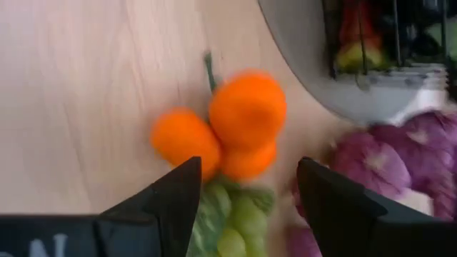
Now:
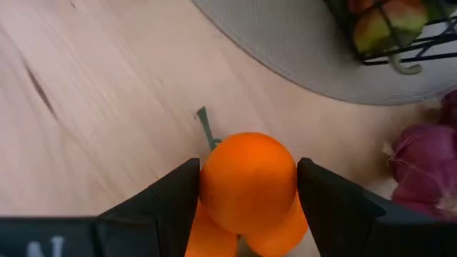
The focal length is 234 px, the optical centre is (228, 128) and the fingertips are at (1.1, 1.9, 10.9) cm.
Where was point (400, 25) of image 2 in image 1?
[369, 56]
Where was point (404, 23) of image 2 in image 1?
[370, 56]
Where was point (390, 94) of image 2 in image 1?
[343, 107]
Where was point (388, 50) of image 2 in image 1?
[356, 70]
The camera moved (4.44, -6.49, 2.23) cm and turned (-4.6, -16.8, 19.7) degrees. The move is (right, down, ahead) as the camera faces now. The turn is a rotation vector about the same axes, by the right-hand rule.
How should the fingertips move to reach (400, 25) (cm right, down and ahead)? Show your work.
In image 1: (369, 56)
Lens distortion: small
Without the rotation = (369, 56) rotated by (4.6, 16.8, -19.7) degrees = (443, -58)
Shift in y = -58 - 25 = -83 px
Pixels from centre = -58 - 128 = -186 px
Depth = (focal length * move down - pixels from centre * move ahead) / shift = (234 * (-6.49) - (-186) * 2.23) / (-83) = (-1518.66 - (-414.78)) / (-83) = -1103.88 / (-83) = 13.3 cm
Right of the camera ≈ 10.0 cm
Down from the camera ≈ -6.0 cm
From the fingertips = (right, down, depth) - fingertips = (10.0, -6.0, 13.3) - (1.1, 1.9, 10.9) = (8.9, -7.9, 2.4) cm
Would the fingertips close on that exact spot? no
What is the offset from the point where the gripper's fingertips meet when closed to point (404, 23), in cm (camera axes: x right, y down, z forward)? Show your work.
In image 1: (370, 56)
Lens distortion: small
Without the rotation = (370, 56) rotated by (4.6, 16.8, -19.7) degrees = (445, -58)
Shift in y = -58 - 23 = -81 px
Pixels from centre = -58 - 128 = -186 px
Depth = (focal length * move down - pixels from centre * move ahead) / shift = (234 * (-6.49) - (-186) * 2.23) / (-81) = (-1518.66 - (-414.78)) / (-81) = -1103.88 / (-81) = 13.6 cm
Right of the camera ≈ 10.4 cm
Down from the camera ≈ -6.2 cm
From the fingertips = (right, down, depth) - fingertips = (10.4, -6.2, 13.6) - (1.1, 1.9, 10.9) = (9.3, -8.1, 2.7) cm
Would the fingertips close on that exact spot? no
